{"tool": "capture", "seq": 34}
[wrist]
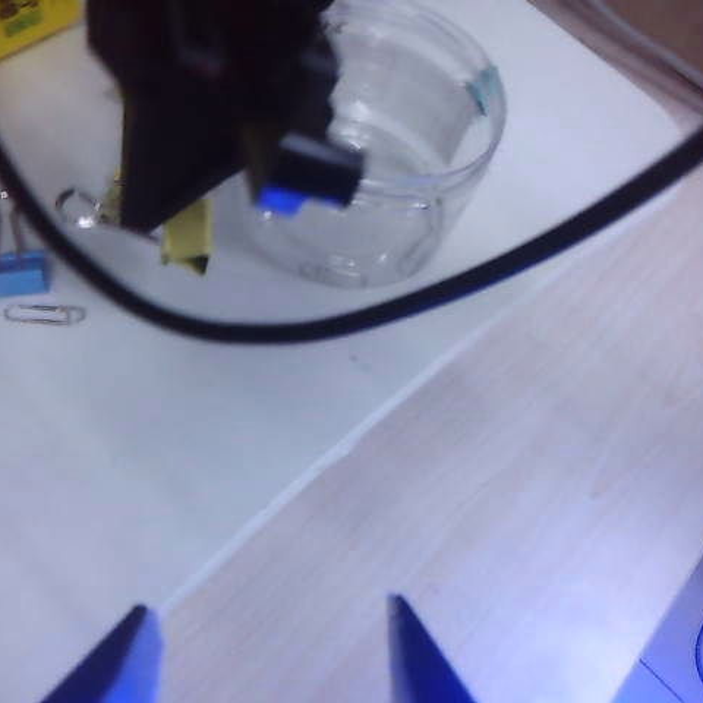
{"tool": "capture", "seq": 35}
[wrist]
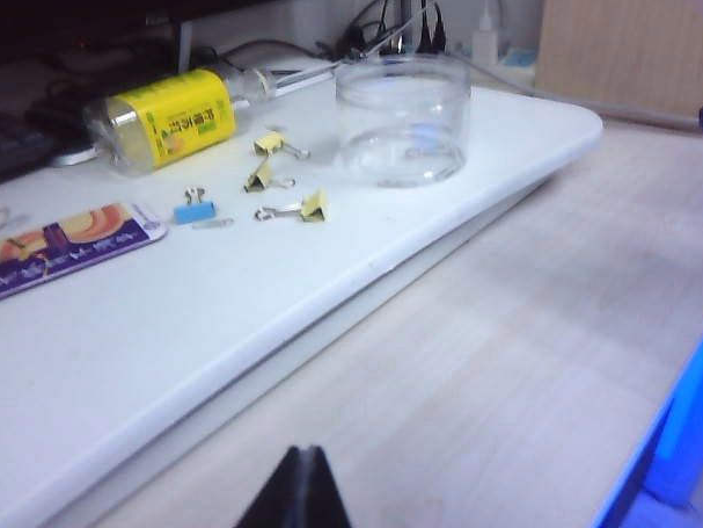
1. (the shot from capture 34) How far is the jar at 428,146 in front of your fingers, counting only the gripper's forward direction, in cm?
27.7
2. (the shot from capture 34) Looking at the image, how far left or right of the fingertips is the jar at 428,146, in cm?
5.2 to the right
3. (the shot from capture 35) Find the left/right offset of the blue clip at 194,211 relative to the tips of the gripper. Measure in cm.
10.7 to the left
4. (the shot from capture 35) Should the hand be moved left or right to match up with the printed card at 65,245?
left
